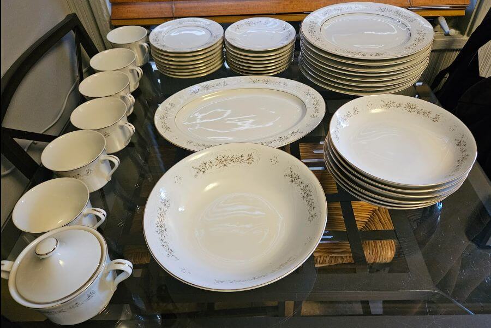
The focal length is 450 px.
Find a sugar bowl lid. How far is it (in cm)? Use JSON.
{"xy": [59, 264], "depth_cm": 44.2}
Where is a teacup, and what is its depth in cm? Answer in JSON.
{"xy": [57, 207], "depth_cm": 57.0}
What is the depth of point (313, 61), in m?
0.698
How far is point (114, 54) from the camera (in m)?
0.783
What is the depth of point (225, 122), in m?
0.673
